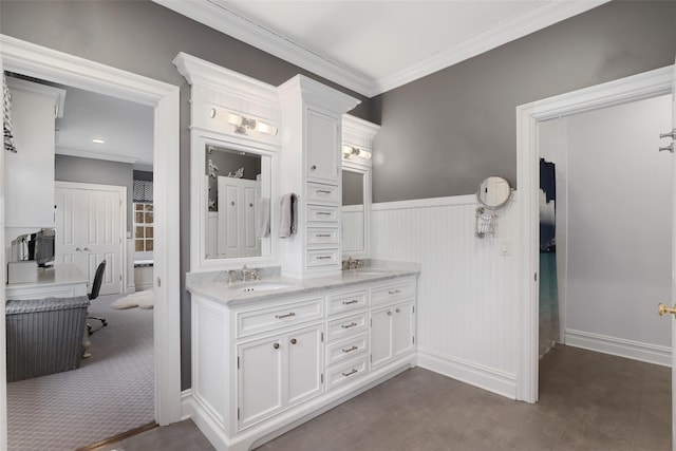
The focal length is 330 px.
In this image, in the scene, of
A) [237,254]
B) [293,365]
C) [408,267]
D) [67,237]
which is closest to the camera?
[293,365]

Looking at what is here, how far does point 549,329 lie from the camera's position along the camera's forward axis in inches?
137

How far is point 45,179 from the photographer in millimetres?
3109

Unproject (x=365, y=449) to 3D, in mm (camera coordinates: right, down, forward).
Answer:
(166, 1326, 1976)

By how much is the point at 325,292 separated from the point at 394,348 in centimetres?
103

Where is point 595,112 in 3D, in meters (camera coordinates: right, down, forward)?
(2.70, -1.19, 3.51)

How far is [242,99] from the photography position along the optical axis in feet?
8.45

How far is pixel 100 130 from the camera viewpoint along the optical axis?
193 inches

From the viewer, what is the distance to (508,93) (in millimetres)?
2670

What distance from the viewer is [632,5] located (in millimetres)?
2127

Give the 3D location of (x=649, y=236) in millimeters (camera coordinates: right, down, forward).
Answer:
(3020, 103, 3238)

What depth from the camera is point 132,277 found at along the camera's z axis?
22.0 ft

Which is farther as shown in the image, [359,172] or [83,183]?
[83,183]

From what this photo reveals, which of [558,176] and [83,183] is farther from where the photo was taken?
[83,183]

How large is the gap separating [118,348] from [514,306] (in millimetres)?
3972

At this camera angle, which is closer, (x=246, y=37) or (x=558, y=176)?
(x=246, y=37)

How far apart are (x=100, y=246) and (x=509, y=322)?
695 cm

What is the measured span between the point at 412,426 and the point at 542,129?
10.4 feet

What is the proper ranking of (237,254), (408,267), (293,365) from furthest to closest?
(408,267)
(237,254)
(293,365)

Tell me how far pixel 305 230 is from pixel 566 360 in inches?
112

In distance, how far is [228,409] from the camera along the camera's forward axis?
74.6 inches

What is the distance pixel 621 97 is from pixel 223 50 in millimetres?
2789

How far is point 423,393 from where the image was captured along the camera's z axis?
2.64m
